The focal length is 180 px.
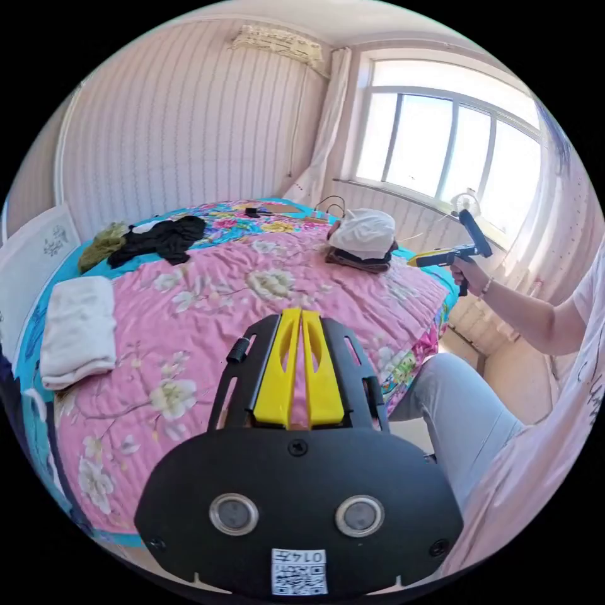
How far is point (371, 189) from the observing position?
1.677m

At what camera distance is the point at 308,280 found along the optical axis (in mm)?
656

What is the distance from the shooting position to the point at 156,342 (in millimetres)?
362

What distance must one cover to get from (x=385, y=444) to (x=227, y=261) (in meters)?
0.754

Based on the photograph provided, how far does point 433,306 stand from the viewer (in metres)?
0.656

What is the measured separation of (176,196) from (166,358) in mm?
1908

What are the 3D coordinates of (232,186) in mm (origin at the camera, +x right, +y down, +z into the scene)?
(-813, -1406, 1653)

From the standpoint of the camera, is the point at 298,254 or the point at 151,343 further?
the point at 298,254

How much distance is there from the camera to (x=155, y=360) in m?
0.324

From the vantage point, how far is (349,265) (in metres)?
0.810

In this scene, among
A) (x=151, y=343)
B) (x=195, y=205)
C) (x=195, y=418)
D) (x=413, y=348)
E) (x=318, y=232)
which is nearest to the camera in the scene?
(x=195, y=418)

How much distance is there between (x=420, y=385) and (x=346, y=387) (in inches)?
22.29

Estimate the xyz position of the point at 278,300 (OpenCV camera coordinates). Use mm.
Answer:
(-77, -27, 543)

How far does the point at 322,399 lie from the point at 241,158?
232.6 cm

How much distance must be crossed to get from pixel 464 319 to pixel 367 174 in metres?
2.084

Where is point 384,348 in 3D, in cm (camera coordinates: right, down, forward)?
(22.5, 10.7, 46.2)

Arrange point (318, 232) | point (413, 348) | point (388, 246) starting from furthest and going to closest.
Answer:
1. point (318, 232)
2. point (388, 246)
3. point (413, 348)

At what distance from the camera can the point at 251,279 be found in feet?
2.014

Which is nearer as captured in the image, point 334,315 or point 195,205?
point 334,315

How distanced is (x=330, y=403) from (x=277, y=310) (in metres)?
0.456

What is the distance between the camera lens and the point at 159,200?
1.237 m

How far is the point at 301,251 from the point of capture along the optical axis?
82.5cm

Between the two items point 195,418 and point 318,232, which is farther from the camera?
point 318,232
